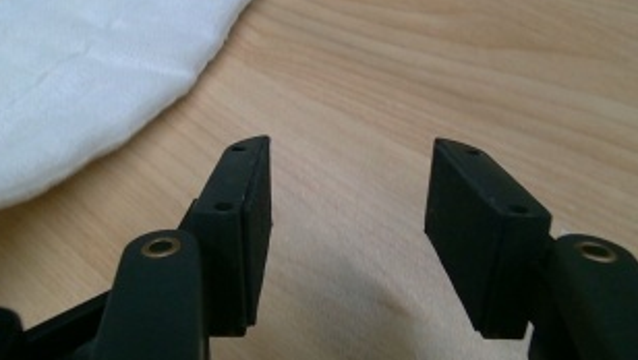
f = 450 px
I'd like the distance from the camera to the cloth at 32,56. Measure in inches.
6.6 inches
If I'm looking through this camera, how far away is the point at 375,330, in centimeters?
12.1 centimeters
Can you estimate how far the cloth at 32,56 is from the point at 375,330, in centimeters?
15.9 centimeters
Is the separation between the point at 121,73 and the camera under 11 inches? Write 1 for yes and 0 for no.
1
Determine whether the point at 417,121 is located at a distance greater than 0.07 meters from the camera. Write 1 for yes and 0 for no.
1
